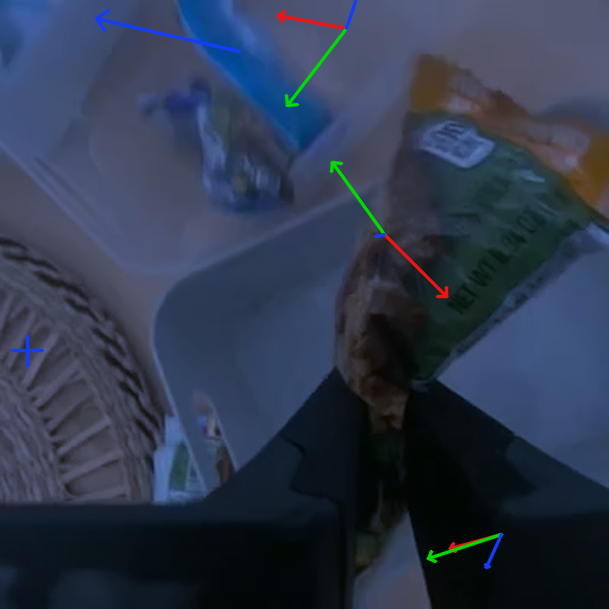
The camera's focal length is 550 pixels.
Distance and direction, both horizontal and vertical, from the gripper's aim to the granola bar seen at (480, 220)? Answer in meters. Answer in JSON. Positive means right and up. {"right_m": 0.01, "up_m": 0.04}
